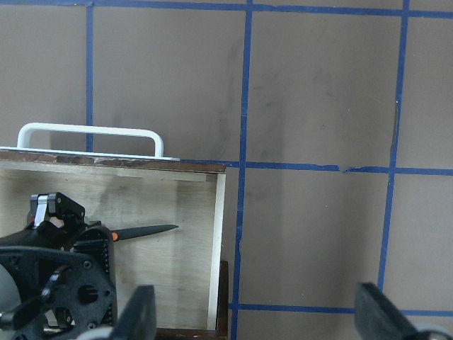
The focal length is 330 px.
- need to line the fingers up with the white bar handle, which way, left or right?
- Should be left.
- Which way, up or down in the wrist camera picture, should the jaws move so they point straight at the white bar handle?
- Up, in the image.
- How far must the end effector move forward until its tips are level with the white bar handle, in centimeters?
- 29.6 centimeters more.
